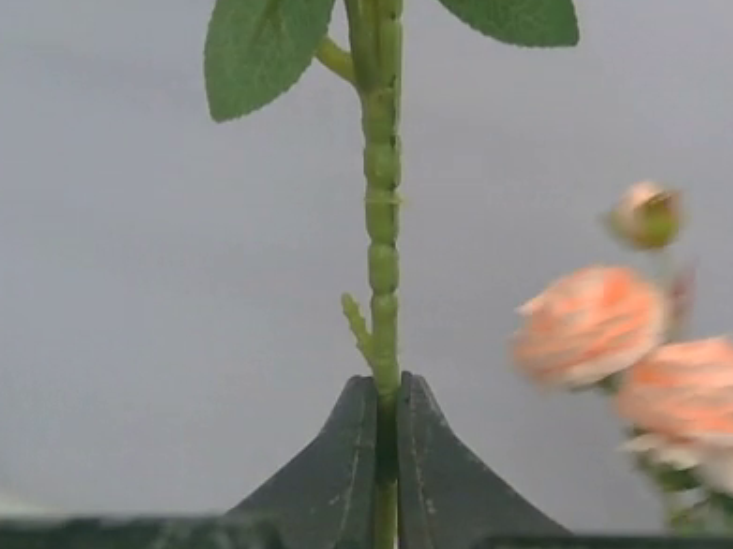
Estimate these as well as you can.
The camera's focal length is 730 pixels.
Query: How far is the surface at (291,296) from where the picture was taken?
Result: Roughly 69.3 centimetres
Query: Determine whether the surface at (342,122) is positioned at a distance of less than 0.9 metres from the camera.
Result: Yes
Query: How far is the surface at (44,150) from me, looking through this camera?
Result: Roughly 75.1 centimetres
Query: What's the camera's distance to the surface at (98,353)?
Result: Roughly 80.2 centimetres
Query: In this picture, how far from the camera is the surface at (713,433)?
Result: Roughly 27.2 centimetres
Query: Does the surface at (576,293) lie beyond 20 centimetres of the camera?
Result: Yes
